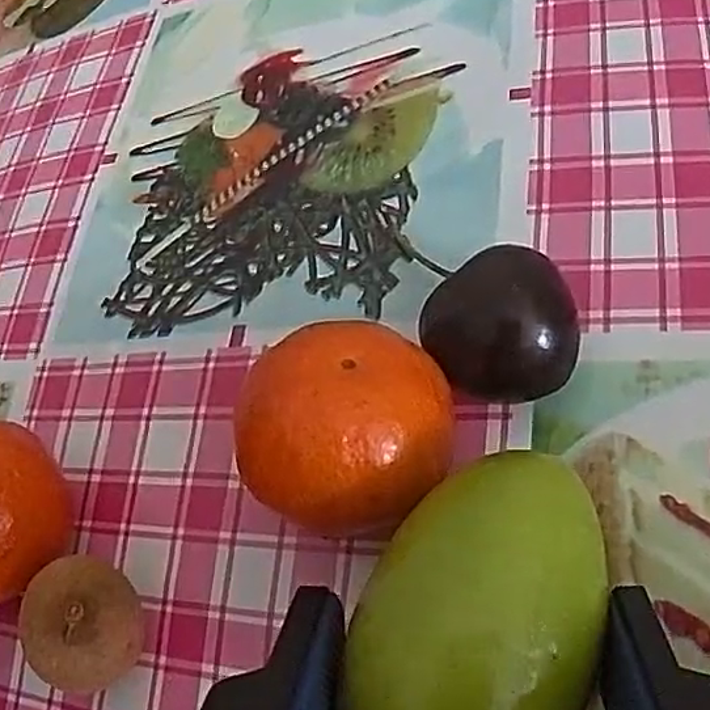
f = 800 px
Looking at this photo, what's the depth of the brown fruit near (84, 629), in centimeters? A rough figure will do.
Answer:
13 cm
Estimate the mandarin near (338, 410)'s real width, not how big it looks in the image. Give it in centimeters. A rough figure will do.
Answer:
3 cm
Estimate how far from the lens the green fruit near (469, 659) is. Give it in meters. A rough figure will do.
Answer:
0.10 m
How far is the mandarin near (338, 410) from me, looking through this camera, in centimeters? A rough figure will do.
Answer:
12 cm
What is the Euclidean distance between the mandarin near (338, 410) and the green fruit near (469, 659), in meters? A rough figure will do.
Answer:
0.04 m
